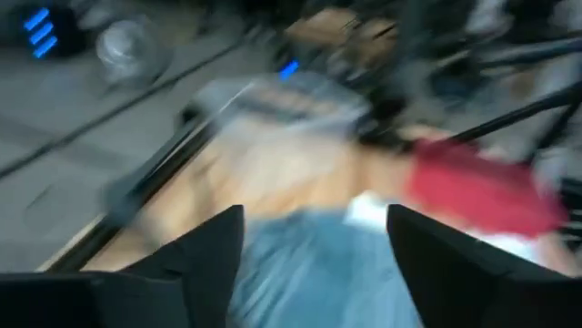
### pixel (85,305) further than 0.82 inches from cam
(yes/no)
Yes.

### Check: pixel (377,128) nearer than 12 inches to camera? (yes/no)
No.

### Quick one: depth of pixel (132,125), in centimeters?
214.3

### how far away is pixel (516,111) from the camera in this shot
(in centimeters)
63.5

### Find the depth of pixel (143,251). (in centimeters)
39.7

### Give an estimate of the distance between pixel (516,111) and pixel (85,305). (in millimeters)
801

